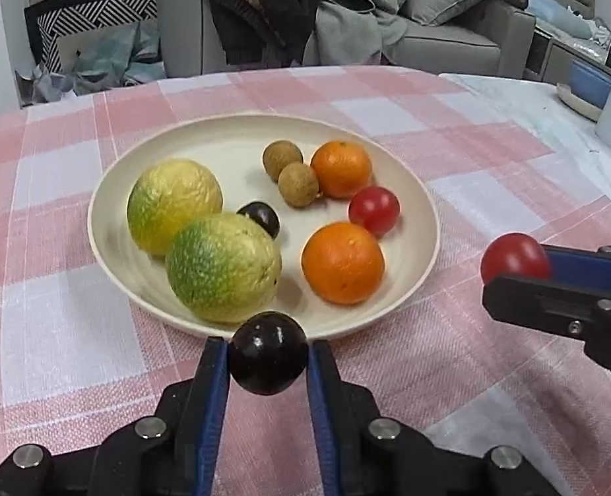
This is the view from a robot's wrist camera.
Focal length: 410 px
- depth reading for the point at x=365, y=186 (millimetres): 255
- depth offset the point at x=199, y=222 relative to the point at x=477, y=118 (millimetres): -252
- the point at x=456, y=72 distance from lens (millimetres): 1262
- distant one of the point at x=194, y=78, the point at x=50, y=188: point at x=194, y=78
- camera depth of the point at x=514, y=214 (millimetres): 285
